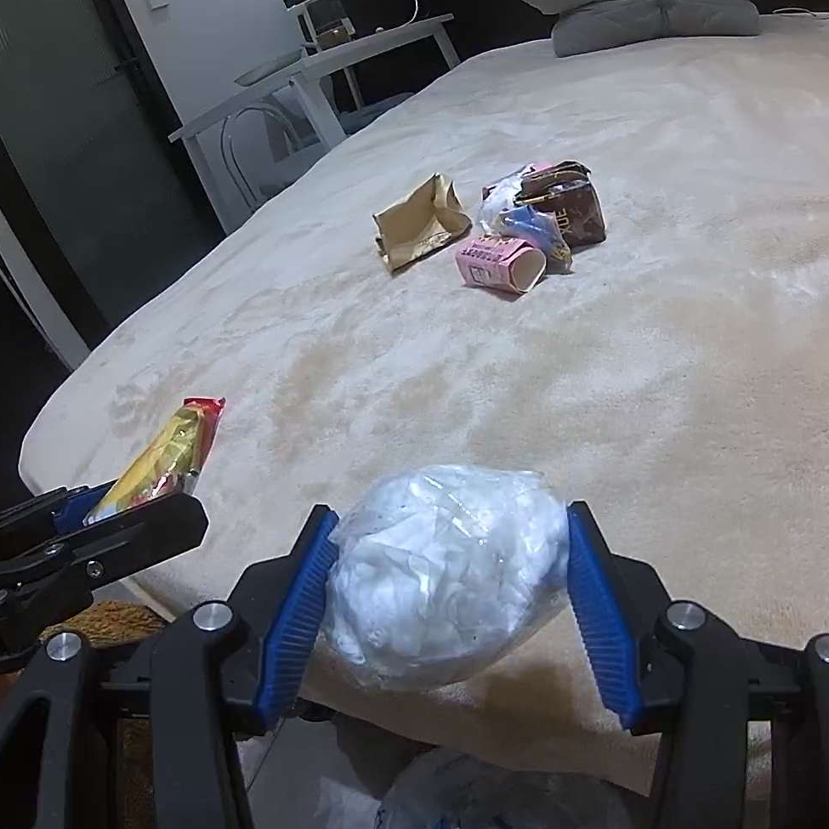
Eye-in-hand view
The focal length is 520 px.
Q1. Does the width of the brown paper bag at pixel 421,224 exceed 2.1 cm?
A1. Yes

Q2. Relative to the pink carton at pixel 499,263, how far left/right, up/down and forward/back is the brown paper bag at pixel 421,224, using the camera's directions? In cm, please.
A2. 5.4 cm to the left, 5.8 cm up and 10.0 cm forward

